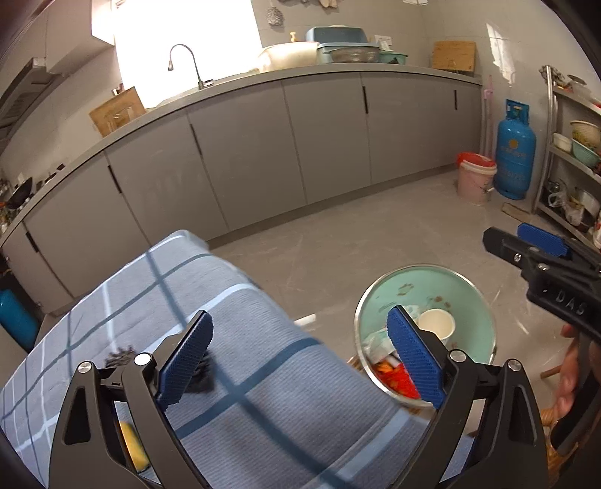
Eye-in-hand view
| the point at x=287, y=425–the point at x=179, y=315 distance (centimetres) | 17.0 |
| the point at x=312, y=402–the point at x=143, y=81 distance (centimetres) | 170.8 |
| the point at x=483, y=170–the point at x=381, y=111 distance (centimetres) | 64.5 |
